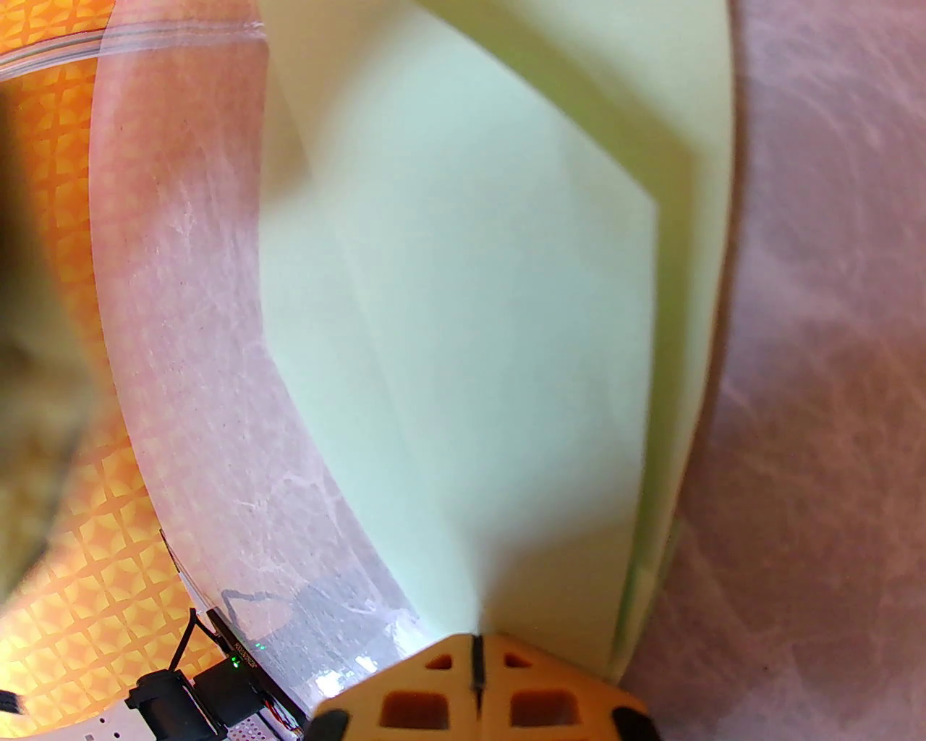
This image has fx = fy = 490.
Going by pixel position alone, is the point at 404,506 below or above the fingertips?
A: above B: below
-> A
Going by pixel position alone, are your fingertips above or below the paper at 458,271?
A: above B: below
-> B
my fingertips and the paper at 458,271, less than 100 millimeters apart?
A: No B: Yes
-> B
